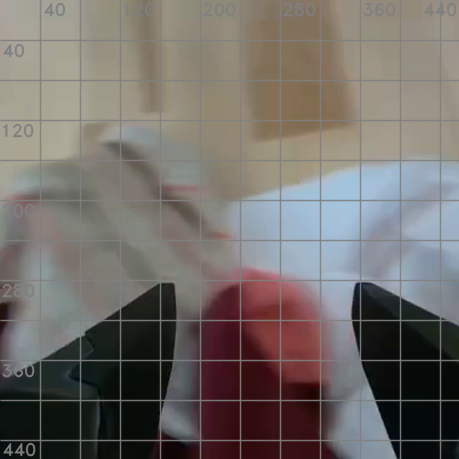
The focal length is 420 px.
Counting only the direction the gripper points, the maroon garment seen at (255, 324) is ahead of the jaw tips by 0.029 metres.
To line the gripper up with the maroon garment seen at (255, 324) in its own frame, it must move 0.026 metres down.
